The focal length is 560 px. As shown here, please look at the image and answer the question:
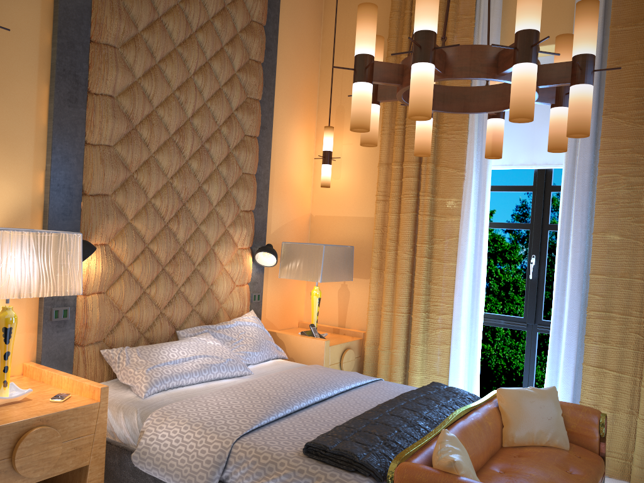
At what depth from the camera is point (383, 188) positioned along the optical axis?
4629 millimetres

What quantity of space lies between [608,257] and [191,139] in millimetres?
2929

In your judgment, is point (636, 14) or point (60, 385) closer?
point (60, 385)

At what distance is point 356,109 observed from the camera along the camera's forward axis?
2369 millimetres

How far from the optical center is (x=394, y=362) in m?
4.51

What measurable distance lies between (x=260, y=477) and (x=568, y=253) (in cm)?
271

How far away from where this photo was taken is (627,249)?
12.1ft

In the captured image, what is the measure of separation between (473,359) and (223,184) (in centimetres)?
232

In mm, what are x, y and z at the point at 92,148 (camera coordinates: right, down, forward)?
(-1328, -604, 3222)

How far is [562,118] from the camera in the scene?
2559mm

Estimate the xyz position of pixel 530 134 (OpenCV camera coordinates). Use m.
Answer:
(1.64, -0.93, 4.38)

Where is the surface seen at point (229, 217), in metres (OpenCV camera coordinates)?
(-0.70, -0.27, 4.19)

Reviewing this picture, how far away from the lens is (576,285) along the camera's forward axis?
3.83 metres

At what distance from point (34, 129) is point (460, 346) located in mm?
3209

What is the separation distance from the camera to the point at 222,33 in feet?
13.2

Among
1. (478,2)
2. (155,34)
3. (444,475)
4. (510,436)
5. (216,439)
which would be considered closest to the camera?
(444,475)

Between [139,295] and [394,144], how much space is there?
91.2 inches

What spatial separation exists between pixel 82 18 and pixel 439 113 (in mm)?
2616

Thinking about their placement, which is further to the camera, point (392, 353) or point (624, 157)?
point (392, 353)

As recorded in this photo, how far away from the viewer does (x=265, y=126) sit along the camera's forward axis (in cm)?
454

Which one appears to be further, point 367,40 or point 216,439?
point 216,439

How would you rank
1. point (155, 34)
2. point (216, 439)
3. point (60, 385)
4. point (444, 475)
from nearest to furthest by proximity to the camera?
point (444, 475) < point (216, 439) < point (60, 385) < point (155, 34)

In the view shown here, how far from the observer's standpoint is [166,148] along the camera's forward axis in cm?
366
